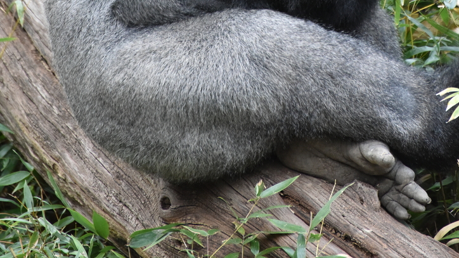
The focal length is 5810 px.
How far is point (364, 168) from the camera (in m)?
9.400
